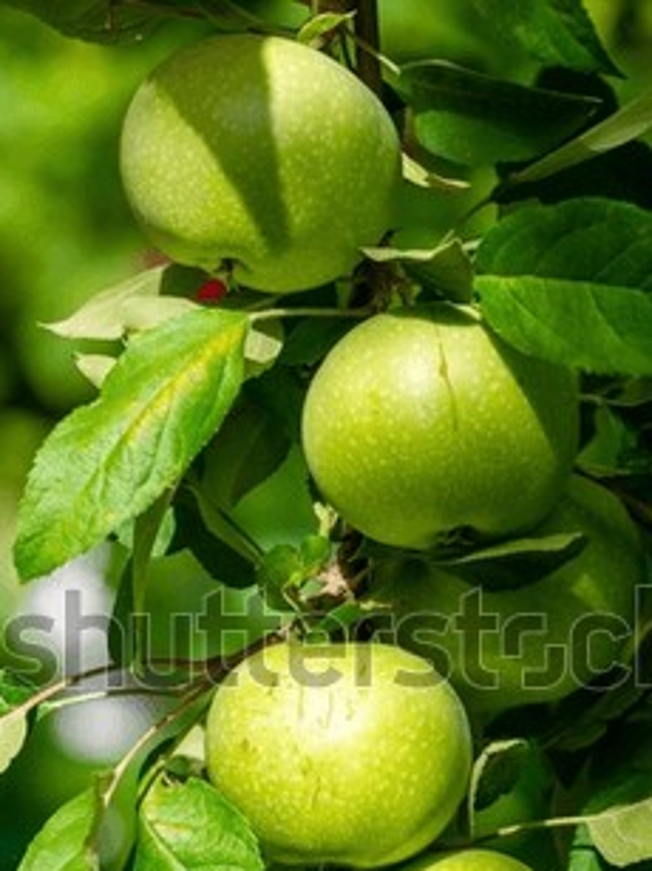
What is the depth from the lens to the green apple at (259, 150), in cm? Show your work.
Edges: (119, 164), (400, 164)
Physical span across the view ≈ 7.1 cm
Span in the image = 400 - 119 = 281 px
Focal length ≈ 4810 px
Distance from the camera = focal length · physical span / span in the image = 4810 · 7.1 / 281 = 121.5 cm
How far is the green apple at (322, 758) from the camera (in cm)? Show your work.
Edges: (204, 757), (473, 757)
Physical span across the view ≈ 6.9 cm
Span in the image = 473 - 204 = 269 px
Distance from the camera = focal length · physical span / span in the image = 4810 · 6.9 / 269 = 123.4 cm
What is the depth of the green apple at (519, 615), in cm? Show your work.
Edges: (402, 644), (636, 524)
Physical span across the view ≈ 6.9 cm
Span in the image = √((636 - 402)² + (644 - 524)²) = 263 px
Distance from the camera = focal length · physical span / span in the image = 4810 · 6.9 / 263 = 126.2 cm
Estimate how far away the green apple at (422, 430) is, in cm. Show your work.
Edges: (300, 430), (578, 430)
Physical span across the view ≈ 7.0 cm
Span in the image = 578 - 300 = 278 px
Distance from the camera = focal length · physical span / span in the image = 4810 · 7.0 / 278 = 121.1 cm
